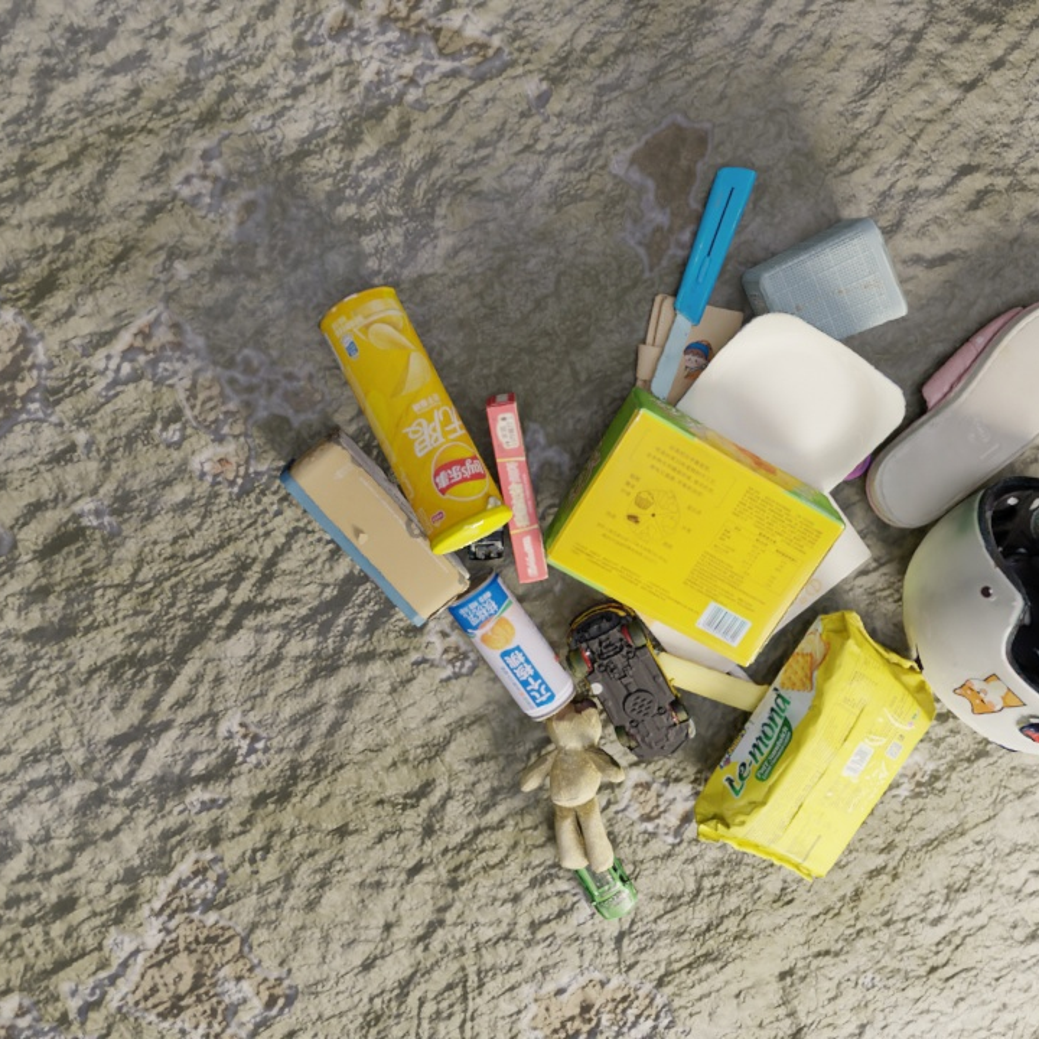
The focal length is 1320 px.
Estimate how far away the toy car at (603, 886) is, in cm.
123.4
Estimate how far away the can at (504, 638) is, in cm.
116.2
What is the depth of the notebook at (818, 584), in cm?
120.4
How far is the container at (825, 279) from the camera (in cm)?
115.4
